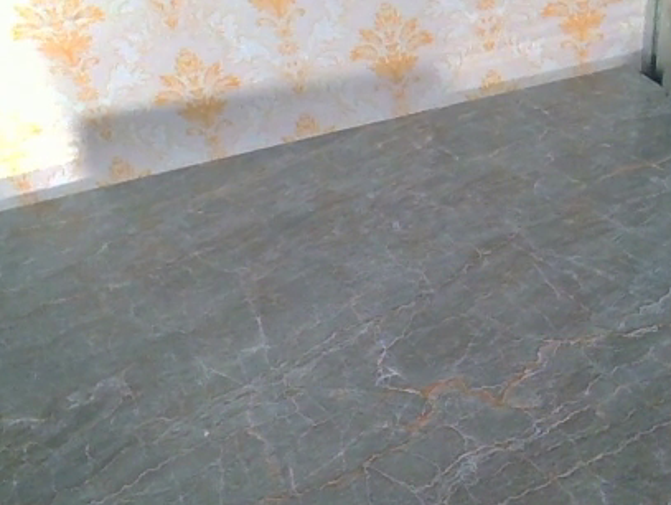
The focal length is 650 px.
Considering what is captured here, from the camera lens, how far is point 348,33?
0.465 meters

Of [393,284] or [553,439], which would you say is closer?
[553,439]

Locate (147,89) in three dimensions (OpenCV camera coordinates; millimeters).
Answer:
(-131, -113, 470)

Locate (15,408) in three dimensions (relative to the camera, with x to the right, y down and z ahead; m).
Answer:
(-0.136, 0.067, 0.280)

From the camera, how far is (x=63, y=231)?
413 millimetres

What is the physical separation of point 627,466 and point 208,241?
24.8cm

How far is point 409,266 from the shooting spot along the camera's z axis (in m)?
0.306

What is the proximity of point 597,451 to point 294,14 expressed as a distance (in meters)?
0.360

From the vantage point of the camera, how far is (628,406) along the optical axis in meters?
0.211

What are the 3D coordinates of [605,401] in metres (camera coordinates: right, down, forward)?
(0.094, 0.052, 0.215)

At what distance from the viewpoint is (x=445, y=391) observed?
0.772ft

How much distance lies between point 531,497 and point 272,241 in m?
0.202

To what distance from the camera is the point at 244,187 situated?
41.3cm

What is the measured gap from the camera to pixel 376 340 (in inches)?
10.50

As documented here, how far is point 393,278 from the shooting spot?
30.1 cm

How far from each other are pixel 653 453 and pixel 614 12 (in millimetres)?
385

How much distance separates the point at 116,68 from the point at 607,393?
38.7cm

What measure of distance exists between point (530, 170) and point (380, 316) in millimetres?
139

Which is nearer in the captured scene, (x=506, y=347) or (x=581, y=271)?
(x=506, y=347)

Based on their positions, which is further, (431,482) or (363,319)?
(363,319)

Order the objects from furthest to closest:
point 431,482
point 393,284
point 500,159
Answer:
point 500,159
point 393,284
point 431,482

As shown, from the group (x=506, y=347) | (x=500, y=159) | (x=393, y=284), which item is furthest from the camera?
(x=500, y=159)

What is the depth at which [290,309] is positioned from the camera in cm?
29.7
